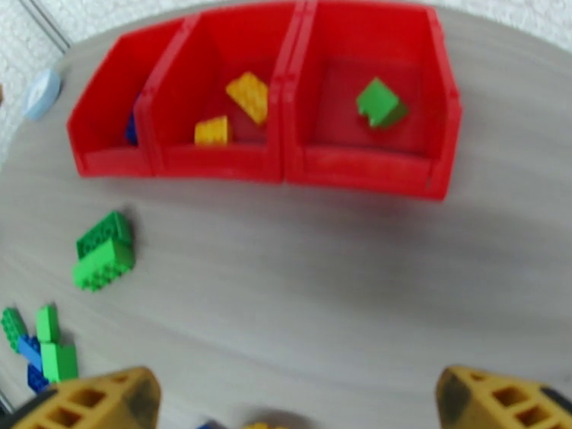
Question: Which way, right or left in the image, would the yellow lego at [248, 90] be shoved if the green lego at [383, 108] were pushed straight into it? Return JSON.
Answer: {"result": "left"}

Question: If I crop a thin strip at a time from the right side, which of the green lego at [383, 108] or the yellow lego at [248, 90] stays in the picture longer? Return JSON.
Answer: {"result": "the yellow lego"}

